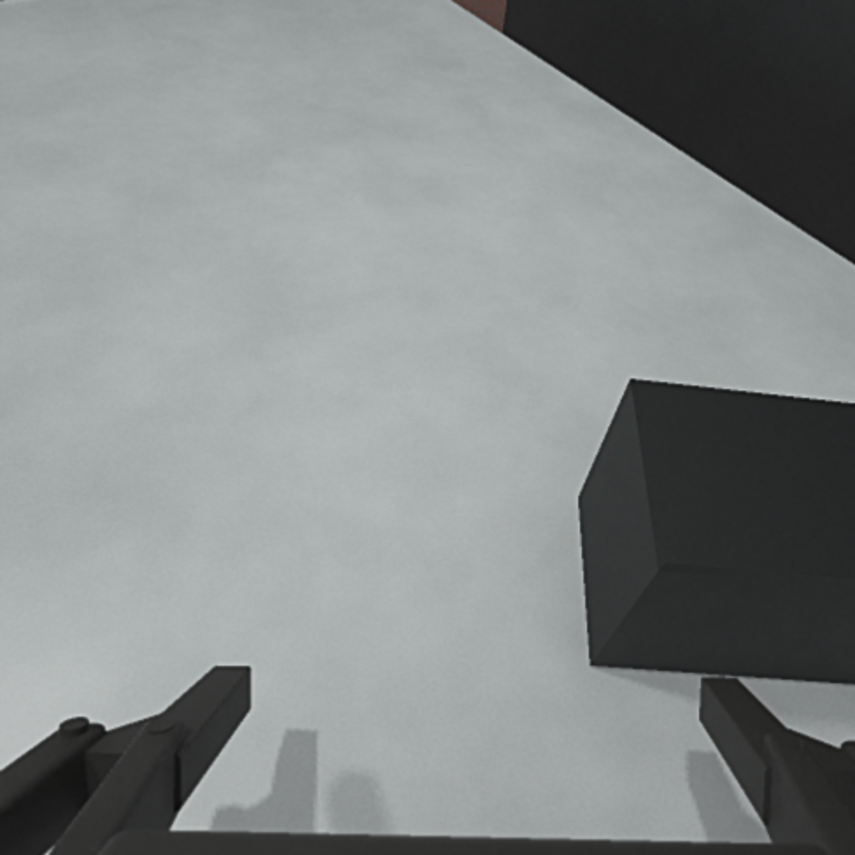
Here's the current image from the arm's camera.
how far forward along the gripper's axis is the block at [782, 538] relative to the finger tips
=> 18mm.
how far forward along the gripper's axis is point [46, 710] relative to the finger tips
=> 31mm.
how far forward along the gripper's axis is point [197, 212] relative to the finger tips
=> 182mm.
how far forward along the gripper's axis is point [519, 508] relative to the finger tips
=> 94mm.
The gripper needs to line up with the block at [782, 538]; what side-to-side move does that take?
=> 76mm right.
I need to center on point [519, 508]. Shift left or right?
=> Right.
